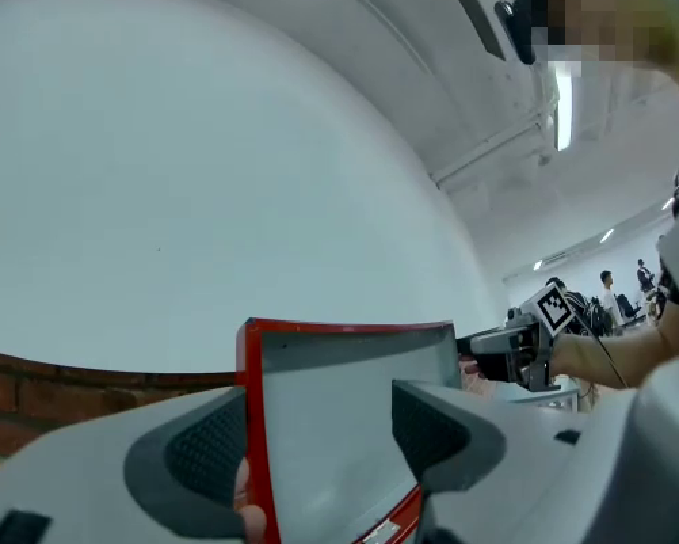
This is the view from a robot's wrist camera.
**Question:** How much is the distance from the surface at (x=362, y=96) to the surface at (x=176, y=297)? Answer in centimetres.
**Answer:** Close to 171.0 cm.

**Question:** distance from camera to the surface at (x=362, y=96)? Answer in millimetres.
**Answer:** About 1230 mm.

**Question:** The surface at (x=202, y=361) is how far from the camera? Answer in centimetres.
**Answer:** That's 13.5 cm.

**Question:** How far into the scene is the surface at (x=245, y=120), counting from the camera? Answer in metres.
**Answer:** 0.280 m from the camera.

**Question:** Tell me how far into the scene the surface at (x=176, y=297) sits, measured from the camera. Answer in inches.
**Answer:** Roughly 5.4 in from the viewpoint.

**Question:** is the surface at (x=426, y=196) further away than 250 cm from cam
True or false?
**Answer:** false

